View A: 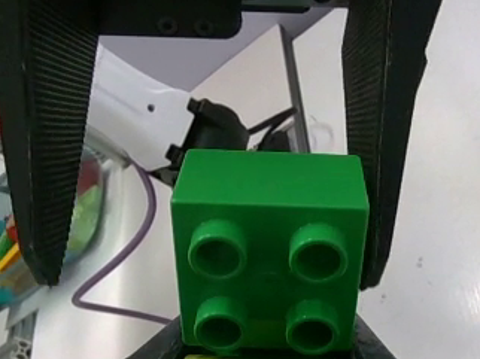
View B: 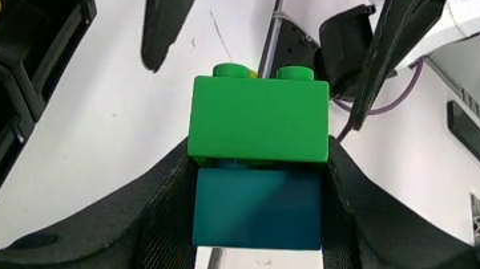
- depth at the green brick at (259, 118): 11.2cm
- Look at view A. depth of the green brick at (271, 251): 9.9cm
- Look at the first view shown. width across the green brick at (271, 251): 3.2cm
